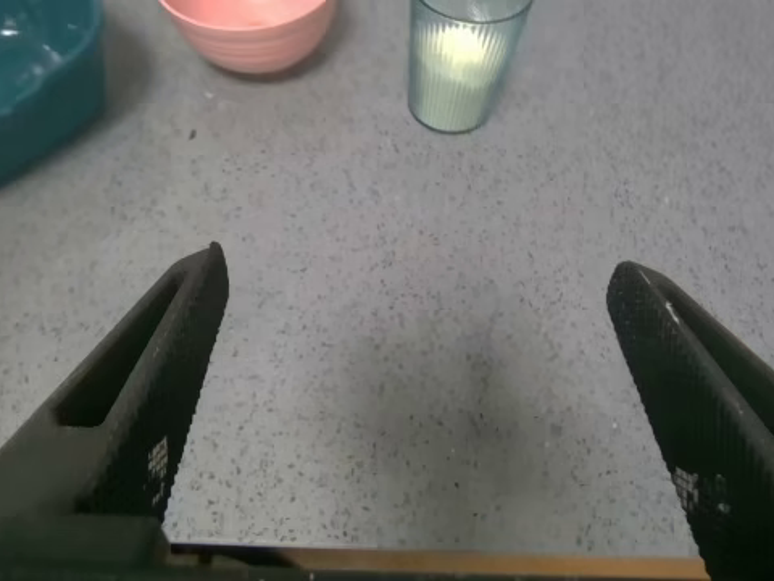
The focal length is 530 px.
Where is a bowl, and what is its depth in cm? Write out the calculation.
Position in the image: (253, 37)
Edge pixels: (184, 37), (323, 37)
Apparent span = 323 - 184 = 139 px
Physical span ≈ 10.7 cm
Depth = focal length × physical span / apparent span = 530 × 10.7 / 139 = 40.8 cm
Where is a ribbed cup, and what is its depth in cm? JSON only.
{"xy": [465, 31], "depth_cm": 33.8}
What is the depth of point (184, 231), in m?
0.38
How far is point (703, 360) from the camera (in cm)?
8.7
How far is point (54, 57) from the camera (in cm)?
44.1
